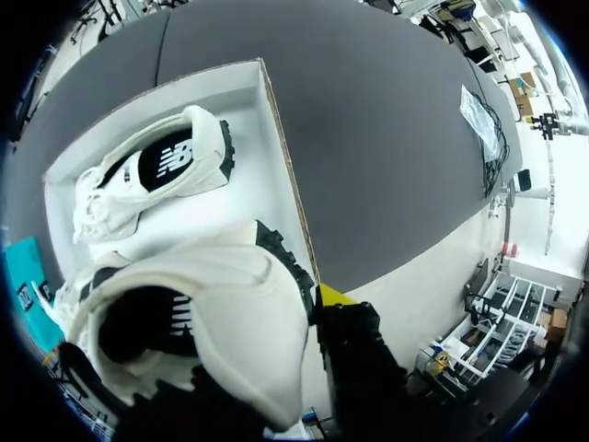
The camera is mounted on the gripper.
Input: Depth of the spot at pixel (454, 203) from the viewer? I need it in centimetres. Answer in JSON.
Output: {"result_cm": 38.9}
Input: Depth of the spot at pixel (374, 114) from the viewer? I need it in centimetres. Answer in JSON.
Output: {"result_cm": 29.9}
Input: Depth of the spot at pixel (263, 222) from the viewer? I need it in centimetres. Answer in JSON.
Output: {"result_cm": 26.4}
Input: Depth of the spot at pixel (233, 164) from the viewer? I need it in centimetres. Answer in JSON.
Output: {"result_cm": 24.5}
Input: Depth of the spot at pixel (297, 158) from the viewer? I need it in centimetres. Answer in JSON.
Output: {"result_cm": 27.4}
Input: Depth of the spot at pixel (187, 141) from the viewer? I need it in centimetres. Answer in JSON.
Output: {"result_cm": 18.8}
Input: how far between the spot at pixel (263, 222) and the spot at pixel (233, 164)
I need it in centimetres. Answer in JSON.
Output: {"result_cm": 9.0}
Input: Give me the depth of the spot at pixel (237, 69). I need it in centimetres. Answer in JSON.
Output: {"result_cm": 14.9}
